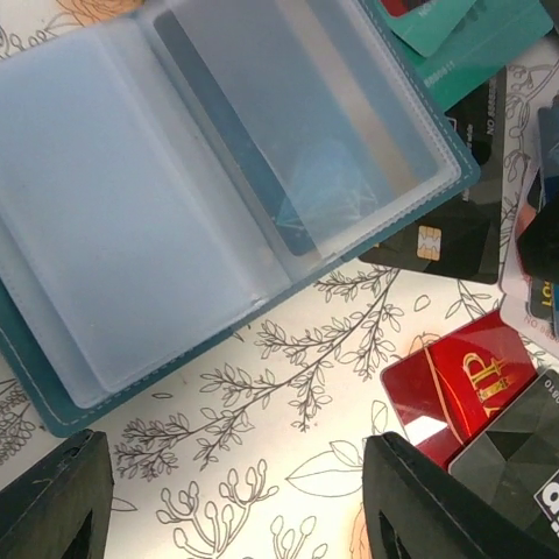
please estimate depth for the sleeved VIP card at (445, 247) About 17.3 cm
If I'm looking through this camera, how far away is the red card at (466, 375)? About 16.8 cm
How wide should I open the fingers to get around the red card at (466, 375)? About 3.2 cm
